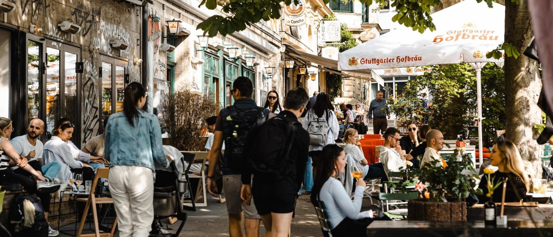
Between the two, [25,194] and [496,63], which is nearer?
[25,194]

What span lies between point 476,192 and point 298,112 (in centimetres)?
155

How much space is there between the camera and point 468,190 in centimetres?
498

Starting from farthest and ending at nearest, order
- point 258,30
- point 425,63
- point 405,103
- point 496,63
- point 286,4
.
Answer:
point 258,30 > point 405,103 > point 496,63 > point 425,63 > point 286,4

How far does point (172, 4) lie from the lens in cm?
1652

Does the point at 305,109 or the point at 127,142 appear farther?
the point at 305,109

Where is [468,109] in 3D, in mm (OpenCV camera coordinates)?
(4524, -203, 15484)

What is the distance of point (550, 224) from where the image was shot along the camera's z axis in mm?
4371

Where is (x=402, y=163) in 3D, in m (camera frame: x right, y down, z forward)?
(1.94, 0.69, 10.09)

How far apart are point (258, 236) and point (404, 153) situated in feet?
17.9

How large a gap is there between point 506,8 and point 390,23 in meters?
55.7

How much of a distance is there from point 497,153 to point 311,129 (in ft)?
13.7

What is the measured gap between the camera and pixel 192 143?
13.3m

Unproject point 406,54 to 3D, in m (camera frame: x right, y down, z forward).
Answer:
(1.99, -0.98, 10.02)

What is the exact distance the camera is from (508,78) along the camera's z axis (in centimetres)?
849

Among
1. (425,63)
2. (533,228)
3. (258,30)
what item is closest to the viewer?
(533,228)

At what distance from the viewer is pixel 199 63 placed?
17938 mm

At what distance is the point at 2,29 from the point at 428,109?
10567 millimetres

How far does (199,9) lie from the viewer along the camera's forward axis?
60.1 feet

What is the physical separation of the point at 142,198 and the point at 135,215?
0.54 ft

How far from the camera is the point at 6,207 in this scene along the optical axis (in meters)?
7.17

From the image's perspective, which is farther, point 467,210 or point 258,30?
point 258,30

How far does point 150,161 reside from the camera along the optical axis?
602 centimetres
